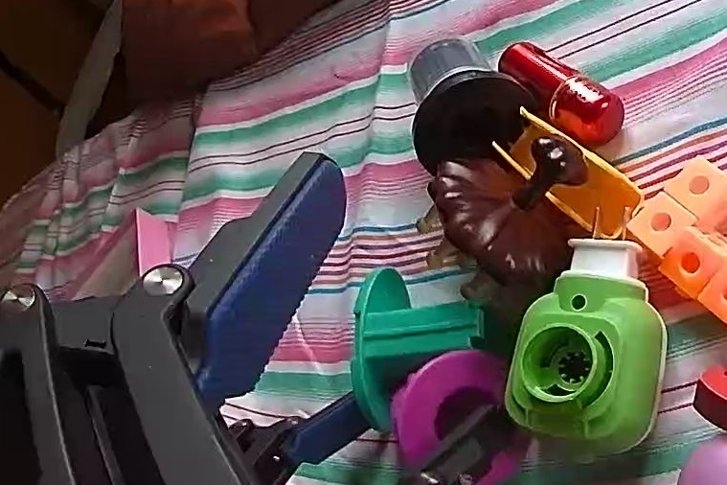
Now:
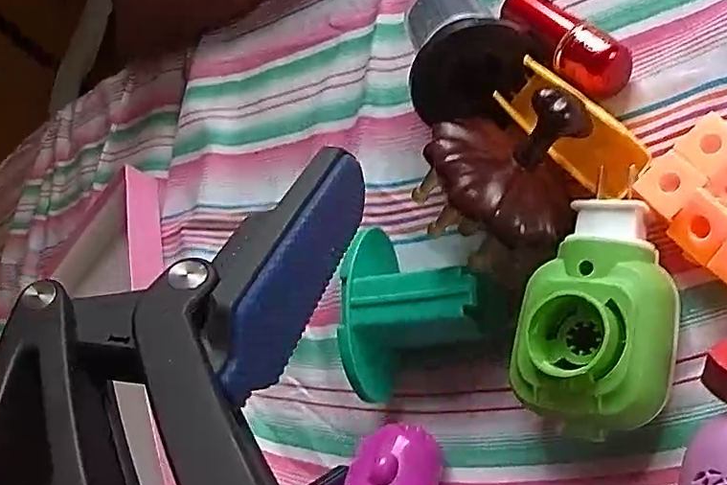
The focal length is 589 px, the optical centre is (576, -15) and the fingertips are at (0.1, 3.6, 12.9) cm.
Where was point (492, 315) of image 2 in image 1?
[499, 347]
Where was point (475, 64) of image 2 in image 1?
[474, 116]
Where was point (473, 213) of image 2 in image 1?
[469, 248]
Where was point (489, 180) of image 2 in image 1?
[486, 217]
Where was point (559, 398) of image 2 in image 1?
[550, 422]
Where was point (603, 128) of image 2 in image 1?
[598, 173]
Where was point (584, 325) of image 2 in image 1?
[576, 355]
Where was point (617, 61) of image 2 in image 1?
[609, 110]
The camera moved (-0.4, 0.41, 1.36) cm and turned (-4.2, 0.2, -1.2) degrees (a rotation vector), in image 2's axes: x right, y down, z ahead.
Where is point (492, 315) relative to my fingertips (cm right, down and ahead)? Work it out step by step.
Same point in image 1: (499, 347)
Lens distortion: too large to triangulate
Depth ~ 18.6 cm
Right of the camera ~ -3.0 cm
Down from the camera ~ 11.8 cm
From the fingertips = (right, down, depth) - fingertips = (-3.0, 11.8, 18.6) - (0.1, 3.6, 12.9) = (-3.1, 8.2, 5.7) cm
Between the fingers? no
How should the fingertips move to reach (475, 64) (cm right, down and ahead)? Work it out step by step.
Same point in image 1: (474, 116)
Lens distortion: small
Without the rotation = (474, 116) rotated by (4.2, -0.2, 1.2) degrees = (471, 69)
Parallax in y = 69 - 64 = 5 px, too small to triangulate
Depth ~ 24.7 cm
Right of the camera = (x - centre x) * depth / focal length = (475 - 576) * 24.7 / 589 = -4.2 cm
Down from the camera = (y - centre y) * depth / focal length = (64 - (-15)) * 24.7 / 589 = 3.3 cm
From the fingertips = (right, down, depth) - fingertips = (-4.2, 3.3, 24.7) - (0.1, 3.6, 12.9) = (-4.3, -0.3, 11.8) cm
Between the fingers? no
